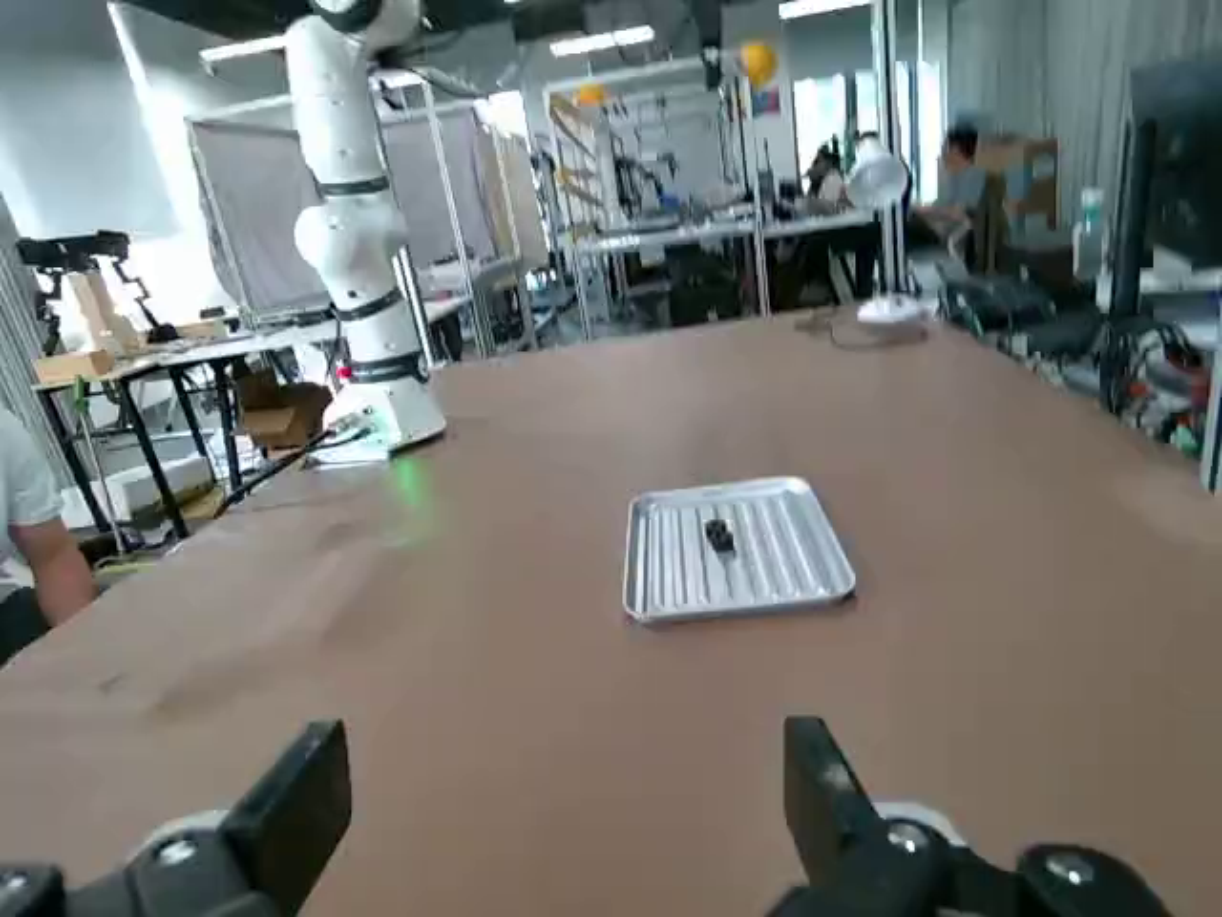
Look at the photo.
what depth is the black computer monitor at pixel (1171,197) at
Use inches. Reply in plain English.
The black computer monitor at pixel (1171,197) sits 47.8in from the camera.
